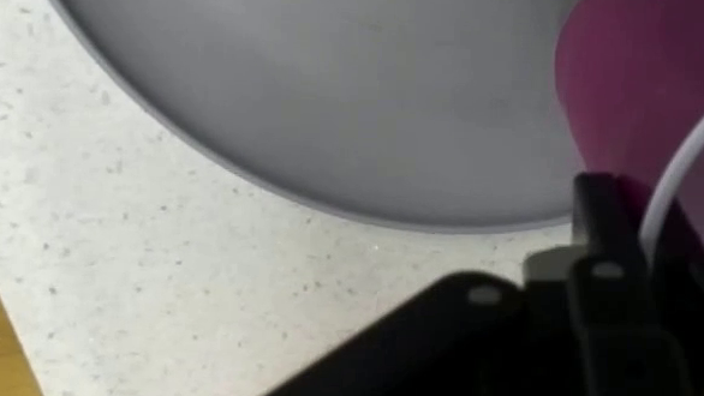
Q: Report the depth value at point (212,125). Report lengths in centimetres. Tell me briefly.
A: Seen from the camera, point (212,125) lies at a depth of 26.9 cm.
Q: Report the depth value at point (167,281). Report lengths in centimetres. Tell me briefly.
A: Seen from the camera, point (167,281) lies at a depth of 30.5 cm.
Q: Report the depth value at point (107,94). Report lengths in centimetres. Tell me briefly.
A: Seen from the camera, point (107,94) lies at a depth of 27.5 cm.
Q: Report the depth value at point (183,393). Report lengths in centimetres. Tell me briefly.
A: Seen from the camera, point (183,393) lies at a depth of 32.6 cm.
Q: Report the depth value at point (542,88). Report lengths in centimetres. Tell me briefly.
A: Seen from the camera, point (542,88) lies at a depth of 26.9 cm.
